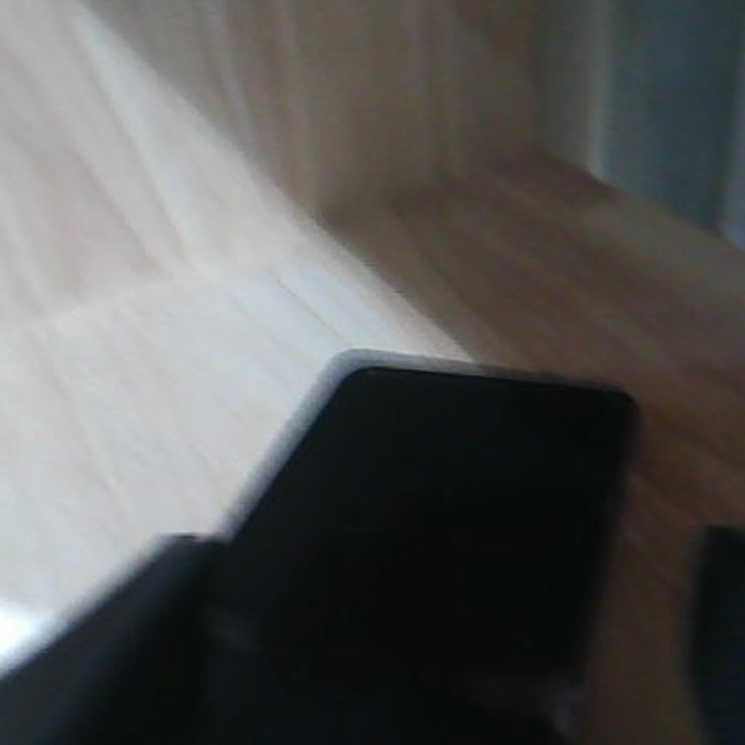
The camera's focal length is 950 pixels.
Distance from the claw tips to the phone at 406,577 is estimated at 0.07 meters.
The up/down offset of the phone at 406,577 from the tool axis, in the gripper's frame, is 0.04 meters down.
